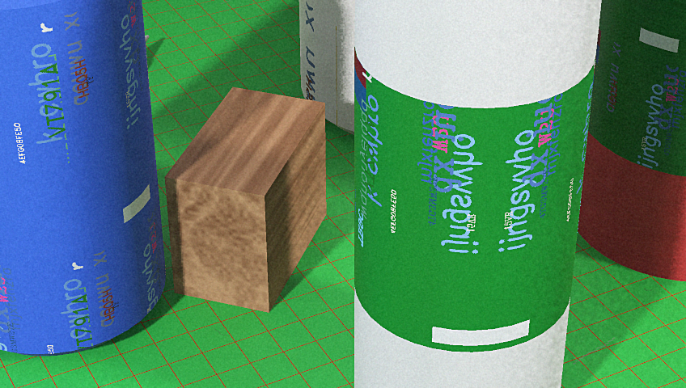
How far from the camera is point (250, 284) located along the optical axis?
470 mm

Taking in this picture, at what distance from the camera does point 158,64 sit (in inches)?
23.70

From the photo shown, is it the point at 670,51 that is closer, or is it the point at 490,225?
the point at 490,225

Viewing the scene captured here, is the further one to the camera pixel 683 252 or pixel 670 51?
pixel 683 252

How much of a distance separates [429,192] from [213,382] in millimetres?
111

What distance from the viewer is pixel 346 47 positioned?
531 mm

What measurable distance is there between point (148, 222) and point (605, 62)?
0.147 m

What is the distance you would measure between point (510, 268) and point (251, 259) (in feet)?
0.351

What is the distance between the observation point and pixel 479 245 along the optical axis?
378mm

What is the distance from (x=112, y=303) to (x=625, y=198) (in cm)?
16.4

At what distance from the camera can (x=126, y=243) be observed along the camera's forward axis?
0.443m

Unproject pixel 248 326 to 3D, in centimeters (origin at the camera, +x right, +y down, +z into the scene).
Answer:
(-2.9, 4.1, 46.9)

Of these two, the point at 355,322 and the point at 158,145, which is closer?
the point at 355,322

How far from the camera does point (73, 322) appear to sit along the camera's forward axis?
0.445 meters

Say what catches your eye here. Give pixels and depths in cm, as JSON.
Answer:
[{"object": "block", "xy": [247, 198], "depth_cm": 45.1}]

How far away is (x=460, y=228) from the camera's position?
0.375m

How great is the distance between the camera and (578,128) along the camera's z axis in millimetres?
374

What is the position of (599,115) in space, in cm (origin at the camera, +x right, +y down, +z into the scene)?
(8.0, -2.5, 47.7)
